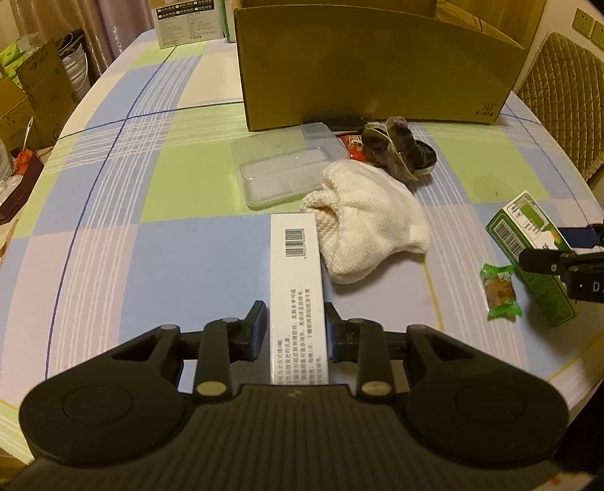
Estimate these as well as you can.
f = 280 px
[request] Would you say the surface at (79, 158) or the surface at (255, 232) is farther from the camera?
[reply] It would be the surface at (79, 158).
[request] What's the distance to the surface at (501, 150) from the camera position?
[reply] Approximately 272 mm.
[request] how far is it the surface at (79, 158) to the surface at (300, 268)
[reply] roughly 306 mm
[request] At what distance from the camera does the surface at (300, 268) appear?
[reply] Estimated at 141 mm.
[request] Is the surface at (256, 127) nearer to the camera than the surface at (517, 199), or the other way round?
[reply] The surface at (517, 199) is the nearer one.
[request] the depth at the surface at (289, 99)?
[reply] 238 mm or so.
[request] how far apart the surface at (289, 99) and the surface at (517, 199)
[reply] approx 227 mm
